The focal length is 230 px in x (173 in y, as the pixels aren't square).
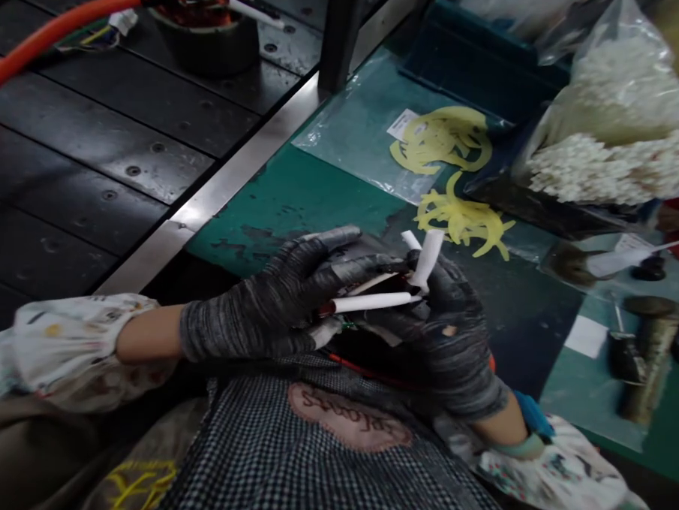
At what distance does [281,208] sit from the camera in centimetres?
30.0

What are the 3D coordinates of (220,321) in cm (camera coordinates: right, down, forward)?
(-8.6, 6.4, 15.8)

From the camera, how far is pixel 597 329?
0.374 metres

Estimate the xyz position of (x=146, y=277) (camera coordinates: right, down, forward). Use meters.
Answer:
(-0.234, 0.036, 0.255)

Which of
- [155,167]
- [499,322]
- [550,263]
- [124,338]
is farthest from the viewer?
[550,263]

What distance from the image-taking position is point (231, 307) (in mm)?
165

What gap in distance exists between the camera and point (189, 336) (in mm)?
149

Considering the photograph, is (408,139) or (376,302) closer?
(376,302)

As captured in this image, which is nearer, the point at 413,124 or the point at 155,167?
the point at 155,167

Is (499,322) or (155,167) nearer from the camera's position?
(155,167)

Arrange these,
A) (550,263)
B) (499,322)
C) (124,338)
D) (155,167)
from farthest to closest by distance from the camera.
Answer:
(550,263), (499,322), (155,167), (124,338)

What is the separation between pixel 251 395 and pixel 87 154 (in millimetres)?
418

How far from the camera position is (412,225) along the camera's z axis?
33.5 centimetres

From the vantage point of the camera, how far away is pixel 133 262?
255 millimetres

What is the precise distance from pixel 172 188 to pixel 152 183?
0.026m

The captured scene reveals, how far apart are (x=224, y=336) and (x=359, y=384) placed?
0.275m

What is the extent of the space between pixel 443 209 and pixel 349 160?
0.506ft

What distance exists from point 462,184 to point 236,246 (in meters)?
0.332

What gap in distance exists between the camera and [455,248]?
1.131ft

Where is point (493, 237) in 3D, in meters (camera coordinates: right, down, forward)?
(0.207, -0.031, 0.357)

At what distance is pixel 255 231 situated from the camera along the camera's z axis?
0.288 meters

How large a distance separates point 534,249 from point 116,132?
1.953 ft

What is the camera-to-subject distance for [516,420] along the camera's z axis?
0.205 metres
